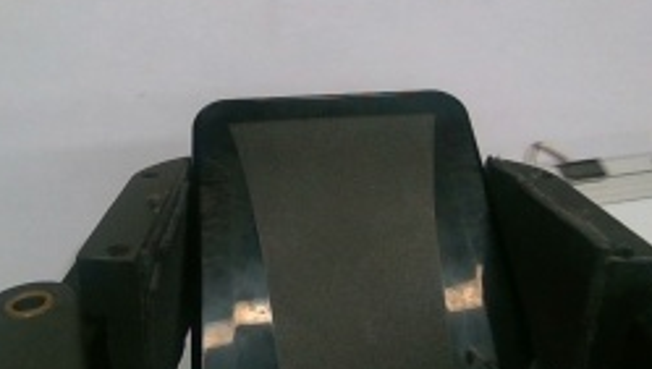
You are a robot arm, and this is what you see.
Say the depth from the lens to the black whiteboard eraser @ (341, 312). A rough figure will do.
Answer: Roughly 3in.
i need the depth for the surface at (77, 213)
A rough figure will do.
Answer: Roughly 7in.
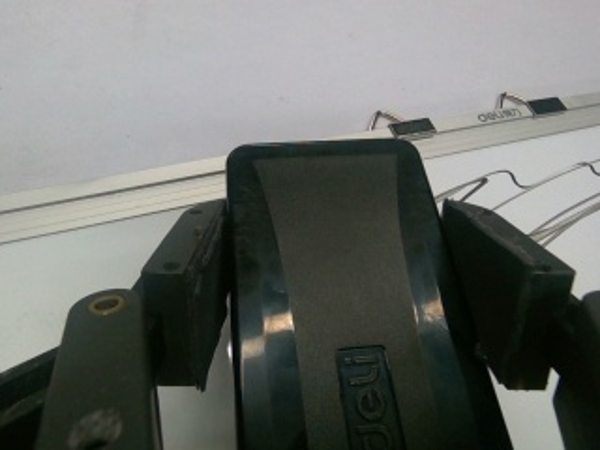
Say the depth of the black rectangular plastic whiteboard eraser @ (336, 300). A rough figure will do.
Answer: Roughly 3in.
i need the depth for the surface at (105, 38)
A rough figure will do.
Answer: Roughly 7in.
